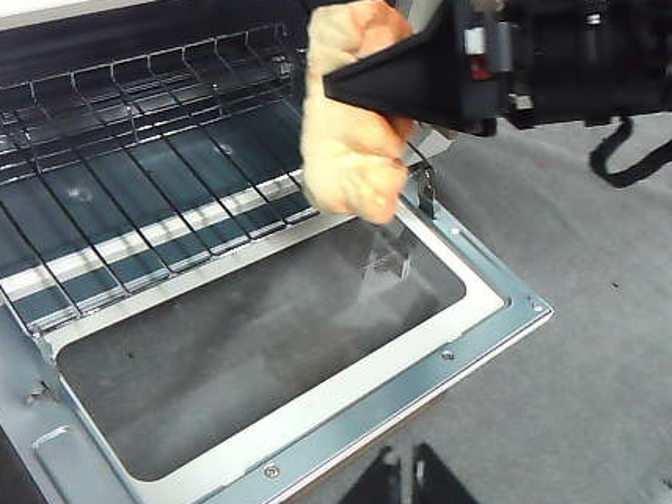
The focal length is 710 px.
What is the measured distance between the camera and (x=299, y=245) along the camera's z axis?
1.617 feet

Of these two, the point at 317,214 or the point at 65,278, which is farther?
the point at 317,214

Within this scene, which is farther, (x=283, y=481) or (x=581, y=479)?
(x=581, y=479)

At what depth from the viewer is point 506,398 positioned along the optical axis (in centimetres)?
43.7

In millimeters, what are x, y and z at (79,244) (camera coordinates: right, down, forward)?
(-136, -4, 399)

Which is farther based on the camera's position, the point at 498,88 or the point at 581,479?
the point at 581,479

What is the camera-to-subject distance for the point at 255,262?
47.5 cm

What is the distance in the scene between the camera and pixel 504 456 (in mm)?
409

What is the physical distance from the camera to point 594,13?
0.937 feet

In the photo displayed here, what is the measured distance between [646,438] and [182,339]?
11.58 inches

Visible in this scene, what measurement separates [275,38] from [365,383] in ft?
0.920

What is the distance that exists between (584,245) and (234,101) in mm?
284

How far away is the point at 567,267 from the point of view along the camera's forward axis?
527mm

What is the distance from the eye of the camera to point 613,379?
0.462m

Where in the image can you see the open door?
(286, 390)

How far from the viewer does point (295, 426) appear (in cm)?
35.3

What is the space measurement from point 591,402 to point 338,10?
288mm

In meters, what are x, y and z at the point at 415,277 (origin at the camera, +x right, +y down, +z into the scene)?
(0.055, 0.017, 0.493)
